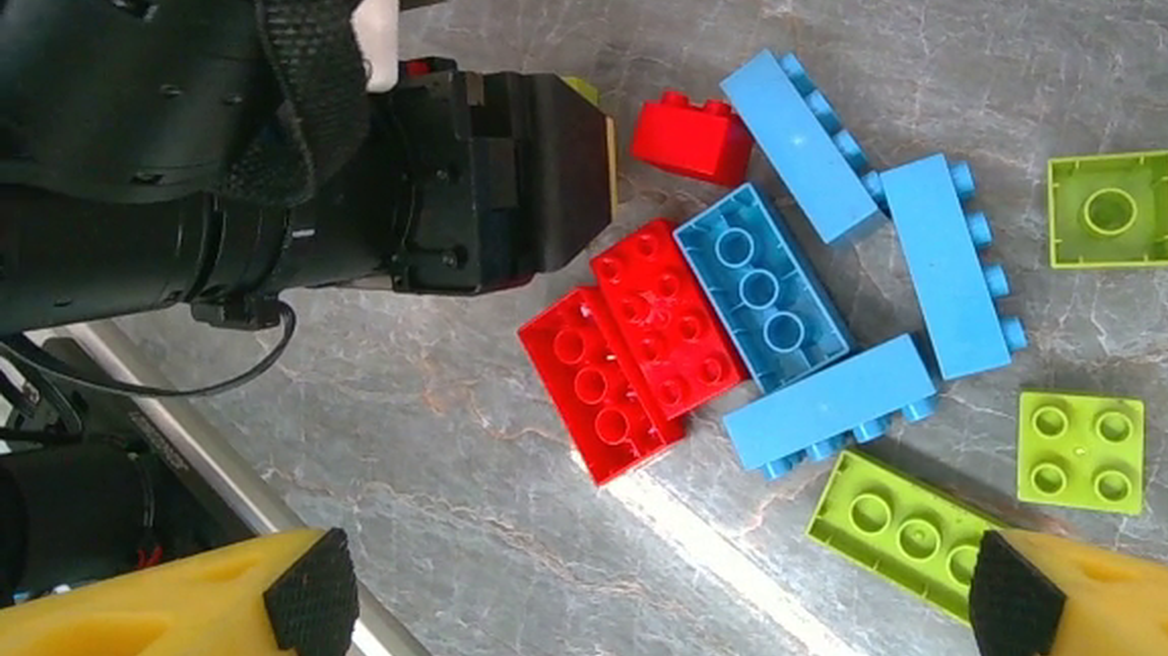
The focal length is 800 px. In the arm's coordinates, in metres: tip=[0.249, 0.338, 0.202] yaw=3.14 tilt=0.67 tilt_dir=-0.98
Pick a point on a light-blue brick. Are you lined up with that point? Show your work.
Light-blue brick: pixel (841, 405)
Spot straight below the gripper: (873, 427)
Gap right in the picture: about -0.008 m
Gap up in the picture: about 0.006 m
Picture right, in the arm's axes = (cos(yaw), sin(yaw)) = (cos(3.14), sin(3.14)) = (-1.000, 0.002)
Picture up, in the arm's axes = (-sin(yaw), cos(yaw)) = (-0.002, -1.000)
Move = gap right * picture right + gap up * picture up = -0.008 * (-1.000, 0.002) + 0.006 * (-0.002, -1.000) = (0.008, -0.006) m
Goal = tip + move = (0.249, 0.338) + (0.008, -0.006) = (0.257, 0.332) m
Length of the move = sqrt(0.008^2 + (-0.006)^2) = 0.010 m
Lined up (within 0.02 m)? 0.010 < 0.02, so yes
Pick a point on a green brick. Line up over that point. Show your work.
Green brick: pixel (1112, 204)
Spot straight below the gripper: (873, 427)
Gap right in the picture: about 0.067 m
Gap up in the picture: about 0.063 m
Picture right, in the arm's axes = (cos(yaw), sin(yaw)) = (cos(3.14), sin(3.14)) = (-1.000, 0.002)
Picture up, in the arm's axes = (-sin(yaw), cos(yaw)) = (-0.002, -1.000)
Move = gap right * picture right + gap up * picture up = 0.067 * (-1.000, 0.002) + 0.063 * (-0.002, -1.000) = (-0.067, -0.063) m
Goal = tip + move = (0.249, 0.338) + (-0.067, -0.063) = (0.182, 0.275) m
Length of the move = sqrt((-0.067)^2 + (-0.063)^2) = 0.092 m
Lined up before the move (within 0.02 m)? 0.092 >= 0.02, so no
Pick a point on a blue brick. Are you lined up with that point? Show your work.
Blue brick: pixel (797, 130)
Spot straight below the gripper: (873, 427)
Gap right in the picture: about -0.020 m
Gap up in the picture: about 0.090 m
Picture right, in the arm's axes = (cos(yaw), sin(yaw)) = (cos(3.14), sin(3.14)) = (-1.000, 0.002)
Picture up, in the arm's axes = (-sin(yaw), cos(yaw)) = (-0.002, -1.000)
Move = gap right * picture right + gap up * picture up = -0.020 * (-1.000, 0.002) + 0.090 * (-0.002, -1.000) = (0.020, -0.090) m
Goal = tip + move = (0.249, 0.338) + (0.020, -0.090) = (0.269, 0.248) m
Length of the move = sqrt(0.020^2 + (-0.090)^2) = 0.092 m
Lined up (within 0.02 m)? 0.092 >= 0.02, so no
